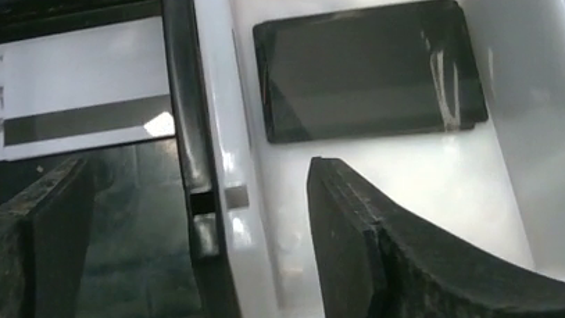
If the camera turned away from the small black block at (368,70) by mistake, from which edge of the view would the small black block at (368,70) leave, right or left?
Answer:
right
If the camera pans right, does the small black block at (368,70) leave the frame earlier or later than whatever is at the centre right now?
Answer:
later
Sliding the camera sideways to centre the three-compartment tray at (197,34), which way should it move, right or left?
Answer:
left
